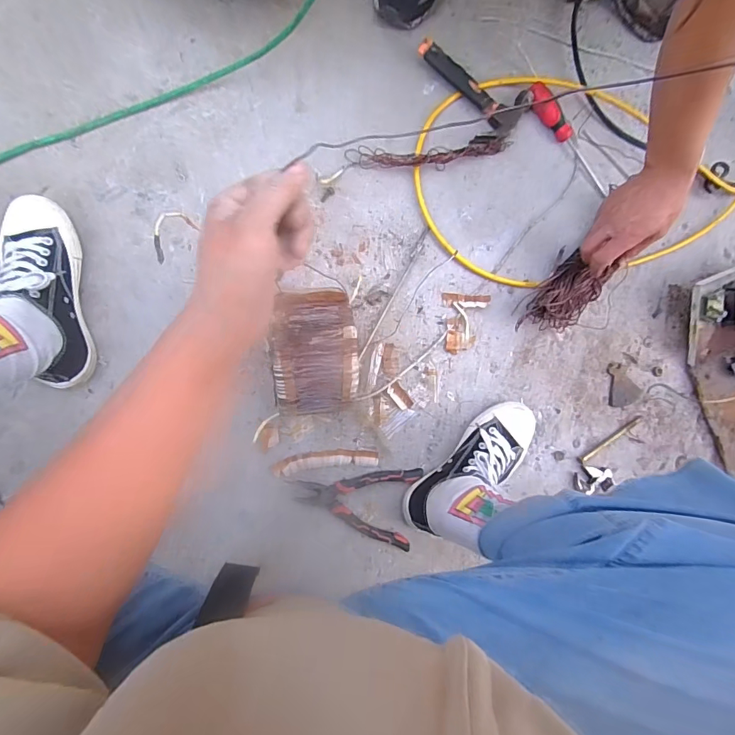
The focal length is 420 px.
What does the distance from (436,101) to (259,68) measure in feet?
0.912

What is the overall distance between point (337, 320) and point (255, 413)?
22.5 cm

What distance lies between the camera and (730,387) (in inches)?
29.13

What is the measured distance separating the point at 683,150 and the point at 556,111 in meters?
0.244

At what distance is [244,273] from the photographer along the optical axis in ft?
0.857

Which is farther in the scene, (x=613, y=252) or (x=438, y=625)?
(x=613, y=252)

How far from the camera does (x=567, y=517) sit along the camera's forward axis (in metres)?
0.423

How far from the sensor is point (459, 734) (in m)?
0.149

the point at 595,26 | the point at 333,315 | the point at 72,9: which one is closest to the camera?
the point at 333,315

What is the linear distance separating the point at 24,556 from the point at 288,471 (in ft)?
1.357

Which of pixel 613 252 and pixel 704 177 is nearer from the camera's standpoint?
pixel 613 252

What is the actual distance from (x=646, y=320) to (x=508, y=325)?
0.260 meters

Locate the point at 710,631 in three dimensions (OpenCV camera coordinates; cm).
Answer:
(22.4, 17.2, 27.4)

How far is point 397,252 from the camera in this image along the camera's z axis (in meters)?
0.669

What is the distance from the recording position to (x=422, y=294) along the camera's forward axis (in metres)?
0.671

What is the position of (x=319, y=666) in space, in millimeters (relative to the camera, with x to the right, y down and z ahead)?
(-24, 152, 214)

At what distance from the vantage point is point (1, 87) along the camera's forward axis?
56.5 cm

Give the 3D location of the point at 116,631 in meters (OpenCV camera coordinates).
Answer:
(-0.185, 0.194, 0.309)

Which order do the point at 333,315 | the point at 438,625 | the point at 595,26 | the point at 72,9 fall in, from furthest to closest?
the point at 595,26
the point at 72,9
the point at 333,315
the point at 438,625

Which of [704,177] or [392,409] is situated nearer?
[392,409]

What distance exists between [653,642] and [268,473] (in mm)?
472

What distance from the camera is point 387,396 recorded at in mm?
652

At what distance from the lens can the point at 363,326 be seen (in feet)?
2.149
